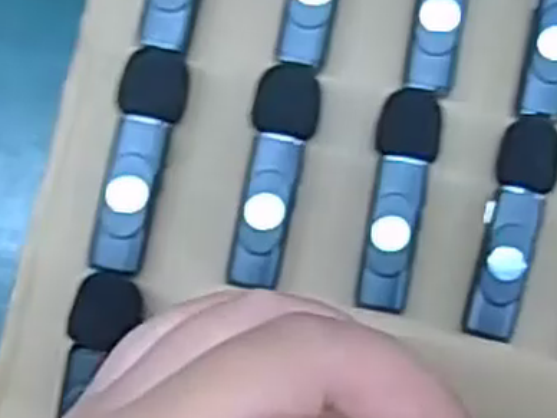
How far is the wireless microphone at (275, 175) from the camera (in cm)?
29.8
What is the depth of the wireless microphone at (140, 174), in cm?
29.4
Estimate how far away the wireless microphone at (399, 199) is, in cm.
30.2
